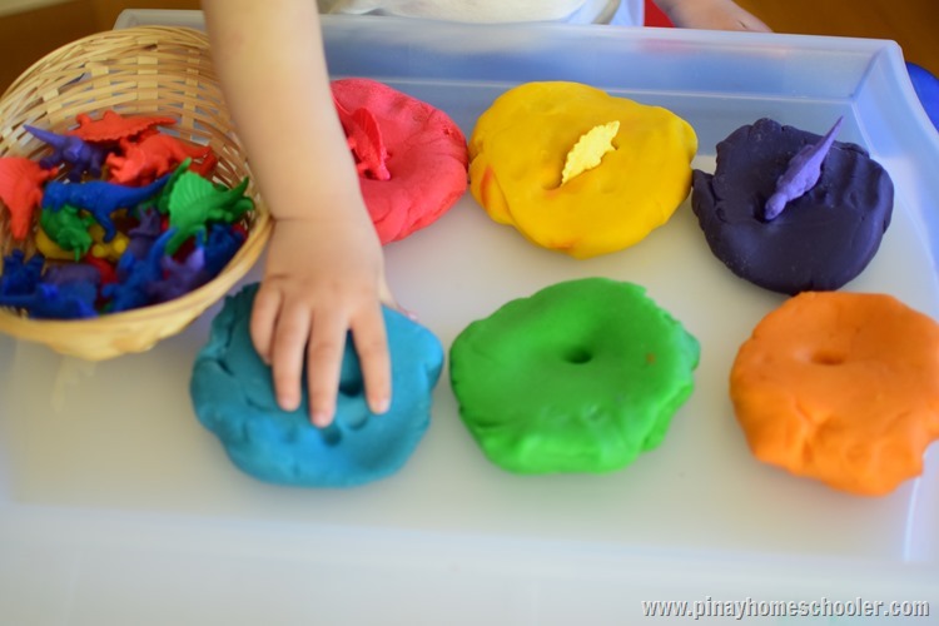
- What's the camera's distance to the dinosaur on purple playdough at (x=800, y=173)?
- 601 millimetres
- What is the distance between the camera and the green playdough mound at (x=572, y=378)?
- 550 millimetres
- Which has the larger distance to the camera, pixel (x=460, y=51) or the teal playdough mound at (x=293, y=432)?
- pixel (x=460, y=51)
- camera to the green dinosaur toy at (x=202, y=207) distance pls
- 579 millimetres
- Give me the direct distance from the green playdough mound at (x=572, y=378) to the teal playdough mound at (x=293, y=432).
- 116 millimetres
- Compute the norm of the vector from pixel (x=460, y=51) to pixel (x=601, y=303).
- 196 millimetres
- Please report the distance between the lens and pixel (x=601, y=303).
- 572 millimetres
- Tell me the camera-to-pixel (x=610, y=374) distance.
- 551 millimetres
